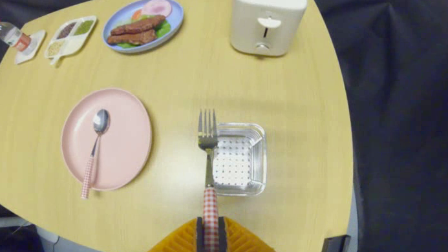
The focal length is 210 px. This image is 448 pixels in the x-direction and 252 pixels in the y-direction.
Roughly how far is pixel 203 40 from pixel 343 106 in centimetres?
34.0

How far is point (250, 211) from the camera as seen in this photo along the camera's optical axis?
0.32 meters

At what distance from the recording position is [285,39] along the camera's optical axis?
13.41 inches

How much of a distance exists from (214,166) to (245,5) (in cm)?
30.1

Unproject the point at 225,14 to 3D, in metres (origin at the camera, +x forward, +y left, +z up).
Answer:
(0.450, -0.005, 0.320)

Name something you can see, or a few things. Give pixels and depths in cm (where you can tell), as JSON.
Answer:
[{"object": "white toaster", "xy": [267, 9], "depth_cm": 26.9}, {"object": "small bottle", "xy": [11, 34]}, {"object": "pink plate", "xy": [123, 113], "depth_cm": 36.6}, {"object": "wire cutlery holder", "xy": [241, 158]}, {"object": "divided dish", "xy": [70, 38], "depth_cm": 40.4}, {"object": "spoon", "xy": [95, 149], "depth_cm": 33.5}]

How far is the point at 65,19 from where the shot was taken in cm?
44.9

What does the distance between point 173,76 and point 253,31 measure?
18.4 centimetres

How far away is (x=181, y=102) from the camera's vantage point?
38.2 centimetres

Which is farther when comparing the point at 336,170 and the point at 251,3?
the point at 336,170

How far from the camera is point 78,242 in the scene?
28.4 cm

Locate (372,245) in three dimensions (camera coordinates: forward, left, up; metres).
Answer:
(0.602, -0.697, -0.625)

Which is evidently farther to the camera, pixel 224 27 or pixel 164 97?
pixel 224 27

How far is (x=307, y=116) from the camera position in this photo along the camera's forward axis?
37.0 cm

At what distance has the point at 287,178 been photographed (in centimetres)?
33.5

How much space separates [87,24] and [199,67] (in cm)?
38.2

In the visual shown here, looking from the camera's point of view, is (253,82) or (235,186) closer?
(235,186)

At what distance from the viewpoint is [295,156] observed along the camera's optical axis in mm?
347
